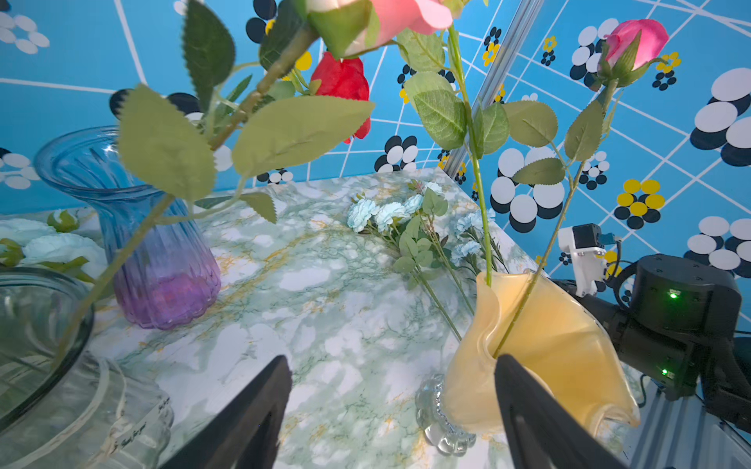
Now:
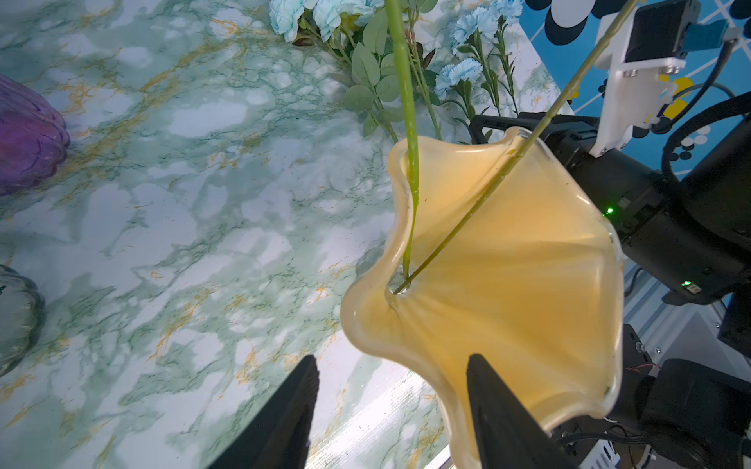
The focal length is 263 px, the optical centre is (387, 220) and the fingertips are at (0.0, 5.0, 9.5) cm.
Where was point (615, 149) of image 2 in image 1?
[589, 294]
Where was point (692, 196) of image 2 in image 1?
[636, 313]
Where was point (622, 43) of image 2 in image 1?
[571, 240]
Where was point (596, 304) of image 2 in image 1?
[605, 362]
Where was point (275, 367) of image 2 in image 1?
out of view
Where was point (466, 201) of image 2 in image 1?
[510, 313]
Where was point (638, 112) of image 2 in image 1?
[593, 273]
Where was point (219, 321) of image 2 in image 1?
[304, 452]
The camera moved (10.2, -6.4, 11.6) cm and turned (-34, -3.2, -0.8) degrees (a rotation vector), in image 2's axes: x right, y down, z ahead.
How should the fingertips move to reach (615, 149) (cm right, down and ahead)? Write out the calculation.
Same point in image 1: (589, 294)
Lens distortion: small, but non-square pixels can throw off triangulation
Depth by eye ≈ 20.7 cm
Right of the camera ≈ 17.9 cm
Down from the camera ≈ -5.2 cm
Offset = (right, down, depth) - fingertips = (17.9, -5.2, 20.7) - (0.0, 5.0, 9.5) = (17.9, -10.2, 11.2) cm
Between the fingers? no
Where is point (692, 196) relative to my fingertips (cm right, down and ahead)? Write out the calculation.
Same point in image 1: (636, 313)
Lens distortion: small, but non-square pixels can throw off triangulation
Depth by eye ≈ 15.9 cm
Right of the camera ≈ 18.5 cm
Down from the camera ≈ -1.3 cm
Offset = (right, down, depth) - fingertips = (18.5, -1.3, 15.9) - (0.0, 5.0, 9.5) = (18.5, -6.3, 6.4) cm
Between the fingers? no
